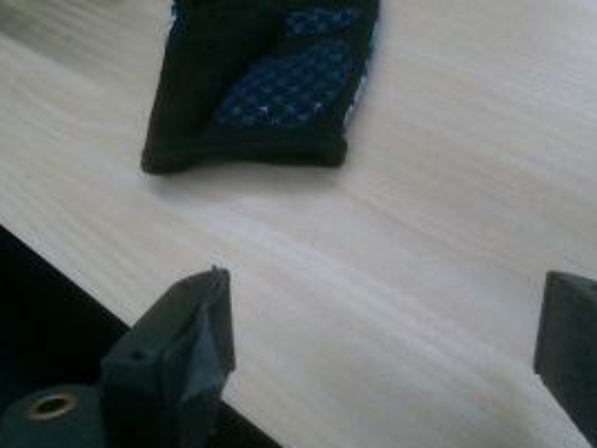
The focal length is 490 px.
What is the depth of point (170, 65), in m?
0.18
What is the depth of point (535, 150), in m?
0.16
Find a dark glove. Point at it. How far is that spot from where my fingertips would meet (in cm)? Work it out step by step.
Where the fingertips would meet: at (378, 295), depth ≈ 11.2 cm
Dark glove: at (257, 85), depth ≈ 17.4 cm
Ahead = object depth - fingertip depth = 17.4 - 11.2 = 6.2 cm
Right of the fingertips ≈ -3.9 cm
Down from the fingertips ≈ -7.2 cm
Straight-line distance = √(ahead² + right² + down²) = √(6.2² + (-3.9)² + (-7.2)²) = 10.3 cm
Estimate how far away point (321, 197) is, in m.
0.16
